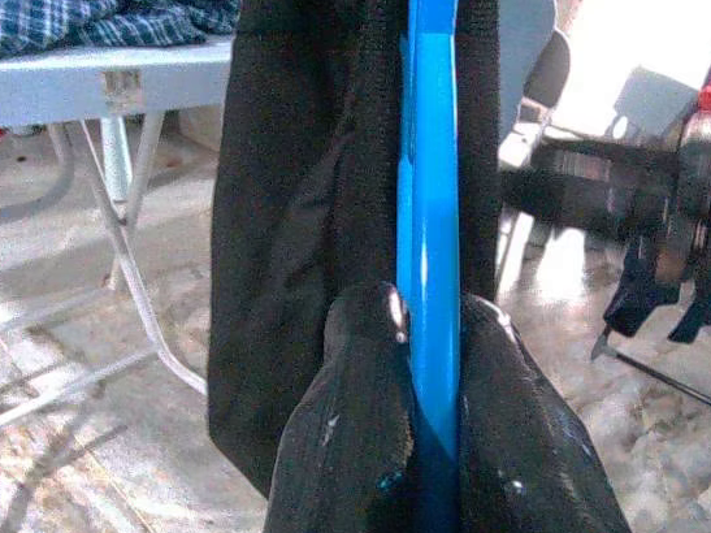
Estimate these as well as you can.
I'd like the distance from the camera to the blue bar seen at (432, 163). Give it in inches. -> Approx. 3.2 inches.
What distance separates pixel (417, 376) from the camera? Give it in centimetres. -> Approx. 6.7 centimetres.
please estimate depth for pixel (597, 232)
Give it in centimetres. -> Approx. 19.0 centimetres.
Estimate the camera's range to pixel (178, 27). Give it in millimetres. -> Approx. 522 millimetres.
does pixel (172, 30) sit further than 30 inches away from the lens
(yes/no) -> No.
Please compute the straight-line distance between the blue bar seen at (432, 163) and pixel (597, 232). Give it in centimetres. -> Approx. 13.4 centimetres.
